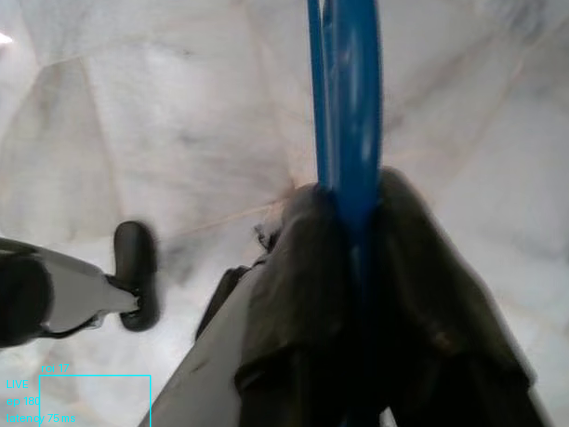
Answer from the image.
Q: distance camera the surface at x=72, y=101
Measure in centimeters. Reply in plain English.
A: The distance between the lens and the surface at x=72, y=101 is 68.6 cm.
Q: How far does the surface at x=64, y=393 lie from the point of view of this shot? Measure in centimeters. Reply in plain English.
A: From the lens, the surface at x=64, y=393 is about 70.4 cm away.
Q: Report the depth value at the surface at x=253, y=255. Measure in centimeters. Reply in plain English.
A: Seen from the camera, the surface at x=253, y=255 lies at a depth of 66.7 cm.
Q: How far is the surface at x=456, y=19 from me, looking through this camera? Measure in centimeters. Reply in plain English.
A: By my estimate, the surface at x=456, y=19 is 63.5 cm from the camera.
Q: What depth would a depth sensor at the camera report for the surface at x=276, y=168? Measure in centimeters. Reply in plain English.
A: The z-distance from the camera to the surface at x=276, y=168 is 65.7 cm.
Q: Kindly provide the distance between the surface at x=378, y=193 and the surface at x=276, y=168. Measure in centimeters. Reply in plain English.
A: Measured in 3D, the distance from the surface at x=378, y=193 to the surface at x=276, y=168 is 58.8 cm.
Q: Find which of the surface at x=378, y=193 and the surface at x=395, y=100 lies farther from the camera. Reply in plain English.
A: Of the pair the surface at x=378, y=193 and the surface at x=395, y=100, the one farther out is the surface at x=395, y=100.
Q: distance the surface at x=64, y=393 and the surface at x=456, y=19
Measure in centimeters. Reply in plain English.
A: The actual distance between the surface at x=64, y=393 and the surface at x=456, y=19 is close to 97.8 cm.
